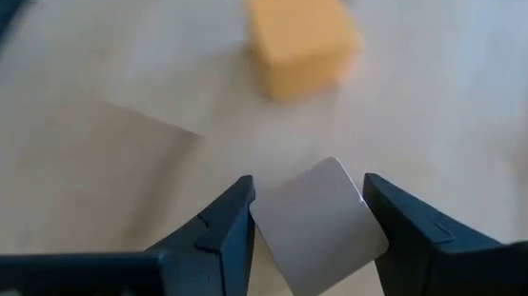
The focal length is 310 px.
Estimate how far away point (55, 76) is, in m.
0.123
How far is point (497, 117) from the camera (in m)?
0.124
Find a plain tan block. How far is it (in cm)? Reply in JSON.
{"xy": [316, 226], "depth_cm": 8.3}
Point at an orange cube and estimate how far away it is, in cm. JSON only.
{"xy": [300, 34], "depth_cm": 10.0}
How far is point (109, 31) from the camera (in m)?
0.129
